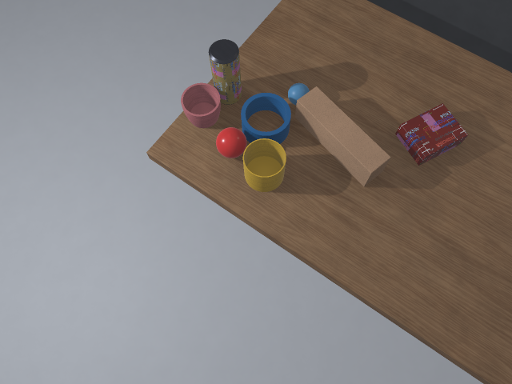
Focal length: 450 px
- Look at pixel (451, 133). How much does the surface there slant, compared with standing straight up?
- around 90 degrees
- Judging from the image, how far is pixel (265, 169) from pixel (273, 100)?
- around 13.2 cm
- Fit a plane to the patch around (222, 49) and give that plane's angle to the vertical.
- around 90 degrees
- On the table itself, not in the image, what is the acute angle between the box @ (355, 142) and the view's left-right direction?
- around 51 degrees
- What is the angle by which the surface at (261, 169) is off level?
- around 0 degrees
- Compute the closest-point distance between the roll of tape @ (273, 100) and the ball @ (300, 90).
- around 2.1 cm
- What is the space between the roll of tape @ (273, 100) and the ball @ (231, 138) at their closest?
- around 0.7 cm
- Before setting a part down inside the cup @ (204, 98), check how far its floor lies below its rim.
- around 5.1 cm
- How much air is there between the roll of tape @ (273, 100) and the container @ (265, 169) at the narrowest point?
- around 1.6 cm
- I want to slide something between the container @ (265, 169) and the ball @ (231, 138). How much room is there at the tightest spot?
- around 1.3 cm
